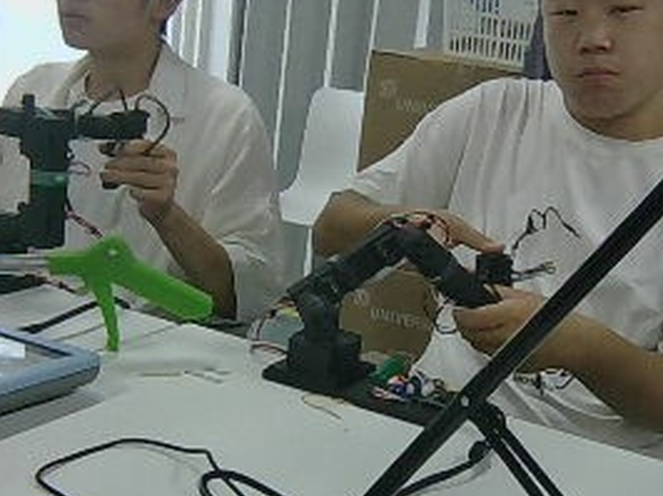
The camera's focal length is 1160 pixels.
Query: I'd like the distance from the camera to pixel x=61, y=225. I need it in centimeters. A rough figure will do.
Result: 137 cm
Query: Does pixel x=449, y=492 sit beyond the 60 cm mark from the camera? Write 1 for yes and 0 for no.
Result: 1
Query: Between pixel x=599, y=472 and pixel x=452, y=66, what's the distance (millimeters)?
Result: 1643 mm
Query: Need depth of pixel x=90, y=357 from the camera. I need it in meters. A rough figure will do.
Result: 1.10 m
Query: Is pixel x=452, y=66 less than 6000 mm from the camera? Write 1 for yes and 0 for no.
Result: 1
